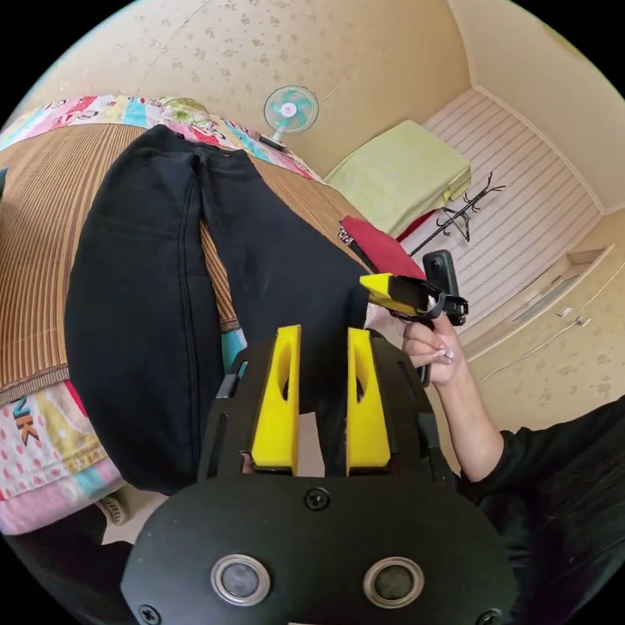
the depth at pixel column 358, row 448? around 60 millimetres
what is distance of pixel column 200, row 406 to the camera around 178 millimetres
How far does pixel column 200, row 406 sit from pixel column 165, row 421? around 38 millimetres
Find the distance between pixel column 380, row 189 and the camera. around 1997 millimetres
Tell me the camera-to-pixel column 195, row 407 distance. around 174 millimetres
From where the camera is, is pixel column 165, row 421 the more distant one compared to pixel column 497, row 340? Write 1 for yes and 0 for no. 0
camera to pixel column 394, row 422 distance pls around 67 millimetres
